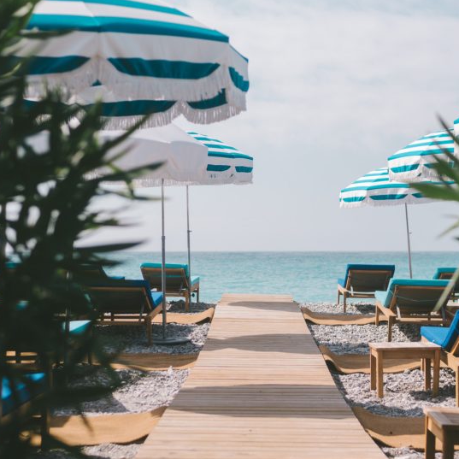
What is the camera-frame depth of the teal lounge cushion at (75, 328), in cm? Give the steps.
Edges: (62, 326), (89, 326)
Actual size across the line of sight ≈ 25.6 cm
Size in pixels = 89 - 62 = 27 px
Focal length ≈ 640 px
Depth = focal length · actual size / size in pixels = 640 · 25.6 / 27 = 606.8 cm
